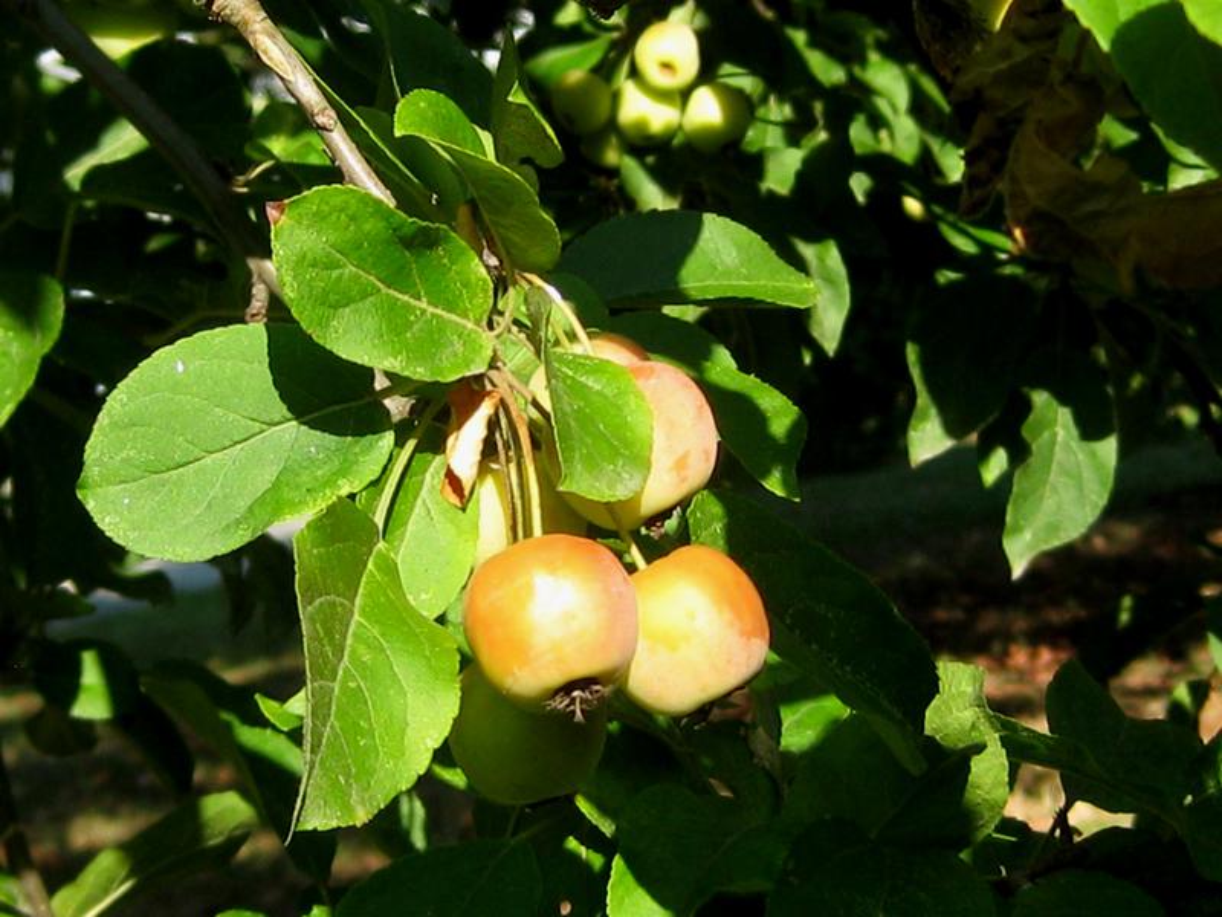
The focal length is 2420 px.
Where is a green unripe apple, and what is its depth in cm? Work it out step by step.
Pixel: (521, 746)
Endpoints: (454, 726), (596, 766)
Apparent size = √((596 - 454)² + (766 - 726)²) = 148 px
Real size ≈ 3.2 cm
Distance from the camera = focal length × real size / apparent size = 2420 × 3.2 / 148 = 52.3 cm
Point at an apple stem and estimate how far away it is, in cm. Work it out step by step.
Pixel: (523, 453)
Endpoints: (501, 370), (541, 534)
Apparent size = √((541 - 501)² + (534 - 370)²) = 169 px
Real size ≈ 3.6 cm
Distance from the camera = focal length × real size / apparent size = 2420 × 3.6 / 169 = 51.6 cm
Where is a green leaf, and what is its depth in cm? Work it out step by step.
Pixel: (364, 674)
Endpoints: (349, 503), (373, 815)
Apparent size = √((373 - 349)² + (815 - 503)²) = 313 px
Real size ≈ 6.4 cm
Distance from the camera = focal length × real size / apparent size = 2420 × 6.4 / 313 = 49.5 cm
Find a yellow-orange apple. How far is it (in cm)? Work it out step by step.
Pixel: (695, 631)
Endpoints: (671, 716), (718, 550)
Apparent size = √((718 - 671)² + (716 - 550)²) = 173 px
Real size ≈ 3.5 cm
Distance from the camera = focal length × real size / apparent size = 2420 × 3.5 / 173 = 49.0 cm
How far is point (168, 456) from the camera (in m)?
0.535
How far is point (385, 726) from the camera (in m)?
0.491
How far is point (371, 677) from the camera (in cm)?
49.4
